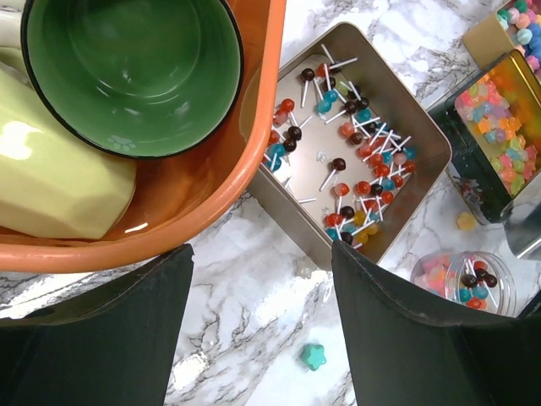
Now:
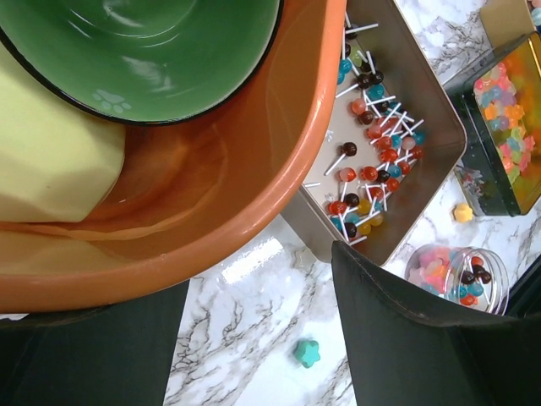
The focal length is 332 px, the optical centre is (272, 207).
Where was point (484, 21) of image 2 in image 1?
[468, 46]
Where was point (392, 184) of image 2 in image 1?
[387, 196]
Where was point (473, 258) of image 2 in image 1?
[476, 262]
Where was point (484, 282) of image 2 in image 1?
[490, 285]
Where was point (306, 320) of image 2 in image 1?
[311, 326]
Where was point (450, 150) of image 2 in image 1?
[438, 161]
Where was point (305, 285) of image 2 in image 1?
[308, 292]
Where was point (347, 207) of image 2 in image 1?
[344, 219]
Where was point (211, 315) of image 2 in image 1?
[221, 319]
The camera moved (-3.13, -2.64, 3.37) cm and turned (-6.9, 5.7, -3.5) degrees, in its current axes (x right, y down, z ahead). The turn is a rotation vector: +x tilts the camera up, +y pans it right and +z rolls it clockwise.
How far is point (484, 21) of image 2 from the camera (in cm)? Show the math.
Match in image 1: (468, 46)
Lens distortion: small
With the camera's turn undone = (468, 46) rotated by (6.9, -5.7, 3.5) degrees = (447, 16)
Parallax in x = 447 - 484 = -37 px
Pixels from centre = 447 - 272 = 175 px
Depth = (focal length * move right - pixels from centre * move ahead) / parallax = (332 * (-3.13) - 175 * 3.37) / (-37) = (-1039.16 - 589.75) / (-37) = -1628.91 / (-37) = 44.0 cm
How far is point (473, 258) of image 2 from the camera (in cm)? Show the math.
Match in image 1: (476, 262)
Lens distortion: small
With the camera's turn undone = (476, 262) rotated by (6.9, -5.7, 3.5) degrees = (428, 230)
Parallax in x = 428 - 473 = -45 px
Pixels from centre = 428 - 272 = 156 px
Depth = (focal length * move right - pixels from centre * move ahead) / parallax = (332 * (-3.13) - 156 * 3.37) / (-45) = (-1039.16 - 525.72) / (-45) = -1564.88 / (-45) = 34.8 cm
